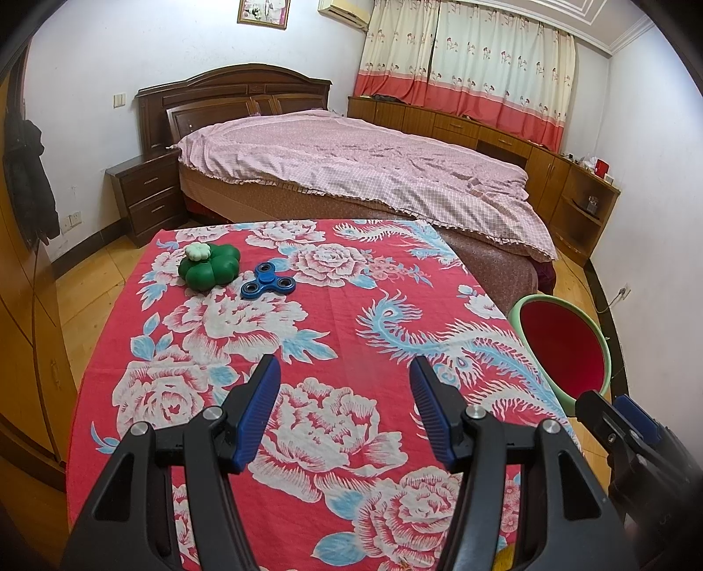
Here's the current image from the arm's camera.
Question: what is distance between point (272, 137) and the green clover toy at (209, 267)
A) 2590 millimetres
B) 1457 millimetres
Answer: B

Question: Please report the distance between the lens and the blue spinner at (266, 283).
A) 340 millimetres
B) 1808 millimetres
C) 1036 millimetres
D) 594 millimetres
Answer: A

Question: Of the green clover toy at (209, 267) and point (180, 377), which lies nearer to the camera?
A) the green clover toy at (209, 267)
B) point (180, 377)
Answer: B

Question: how far is it the blue spinner at (266, 283) to point (372, 64)
A) 2047 millimetres
B) 3622 millimetres
Answer: B

Question: Give the depth of point (272, 137) relative to the camera.
A) 3054 millimetres
B) 1427 millimetres
Answer: B

Question: please estimate depth for point (309, 431)
A) 213 millimetres
B) 104 millimetres
C) 51 millimetres
D) 434 millimetres
Answer: A

Question: Say the depth of point (372, 64).
A) 1254 millimetres
B) 2523 millimetres
C) 1779 millimetres
Answer: B

Question: How far is point (309, 431) to point (540, 189)?
A) 2985 millimetres
B) 2014 millimetres
C) 917 millimetres
D) 1359 millimetres
Answer: A

